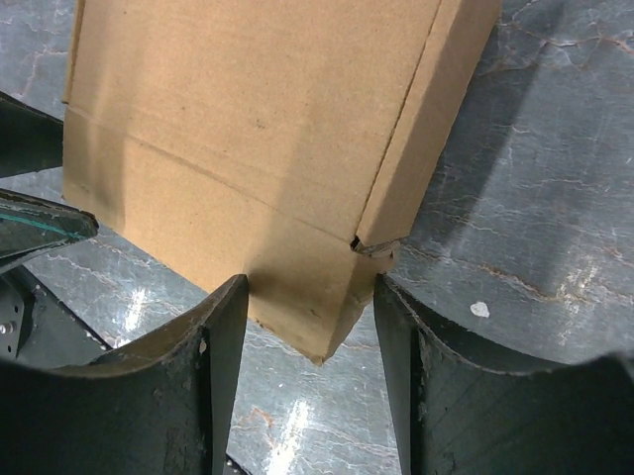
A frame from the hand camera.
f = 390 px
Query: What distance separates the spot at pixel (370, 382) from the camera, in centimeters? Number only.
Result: 18.0
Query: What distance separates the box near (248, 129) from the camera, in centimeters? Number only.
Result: 14.0
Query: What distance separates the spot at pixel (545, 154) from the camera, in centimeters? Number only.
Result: 14.0
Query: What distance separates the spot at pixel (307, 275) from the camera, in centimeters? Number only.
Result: 13.7
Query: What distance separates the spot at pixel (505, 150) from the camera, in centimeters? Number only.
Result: 14.6
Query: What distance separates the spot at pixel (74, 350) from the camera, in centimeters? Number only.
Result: 29.8
